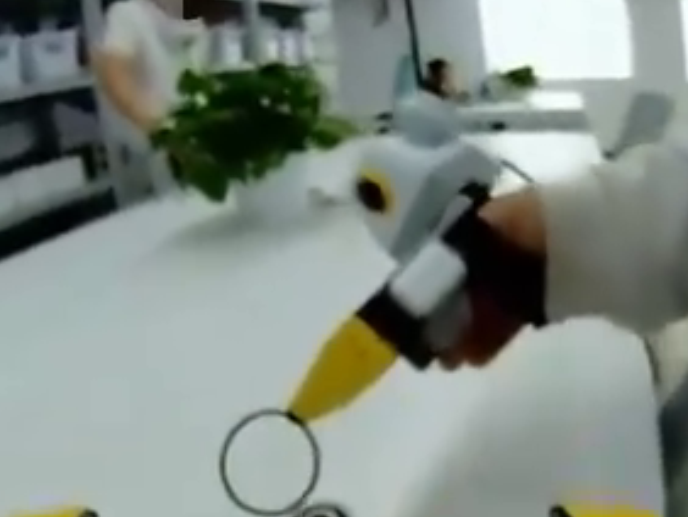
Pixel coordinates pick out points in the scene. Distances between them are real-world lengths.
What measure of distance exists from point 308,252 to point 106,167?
2498 mm

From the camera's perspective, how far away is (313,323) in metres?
0.542

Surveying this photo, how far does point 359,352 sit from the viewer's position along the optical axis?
0.708 feet

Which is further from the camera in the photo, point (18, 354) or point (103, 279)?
point (103, 279)

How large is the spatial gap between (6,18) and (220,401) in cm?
279.3

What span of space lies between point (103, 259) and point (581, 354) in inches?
31.31

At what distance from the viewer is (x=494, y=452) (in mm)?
321

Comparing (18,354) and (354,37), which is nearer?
(18,354)

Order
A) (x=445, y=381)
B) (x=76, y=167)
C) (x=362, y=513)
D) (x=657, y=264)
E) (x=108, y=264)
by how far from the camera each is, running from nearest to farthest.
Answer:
(x=657, y=264) → (x=362, y=513) → (x=445, y=381) → (x=108, y=264) → (x=76, y=167)

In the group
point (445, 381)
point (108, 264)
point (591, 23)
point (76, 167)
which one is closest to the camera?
point (445, 381)

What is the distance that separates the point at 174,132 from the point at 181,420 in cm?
58.7

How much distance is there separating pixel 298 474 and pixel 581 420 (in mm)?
205

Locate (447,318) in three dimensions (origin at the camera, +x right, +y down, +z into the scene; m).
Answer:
(0.048, 0.027, 0.237)

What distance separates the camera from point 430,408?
37.9 centimetres

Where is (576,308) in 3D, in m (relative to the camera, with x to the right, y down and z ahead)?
(0.133, 0.027, 0.274)

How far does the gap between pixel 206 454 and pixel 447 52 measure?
17.427 feet

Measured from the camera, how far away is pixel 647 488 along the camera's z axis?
25.9 cm

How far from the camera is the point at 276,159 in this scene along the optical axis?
0.868m

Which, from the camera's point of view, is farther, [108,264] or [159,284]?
[108,264]

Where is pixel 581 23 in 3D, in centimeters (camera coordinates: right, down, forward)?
(237.7, -233.8, 440.1)

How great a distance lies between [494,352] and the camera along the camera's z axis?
28.4 centimetres

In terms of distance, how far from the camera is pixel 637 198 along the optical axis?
0.831 feet

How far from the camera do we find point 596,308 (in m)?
0.271
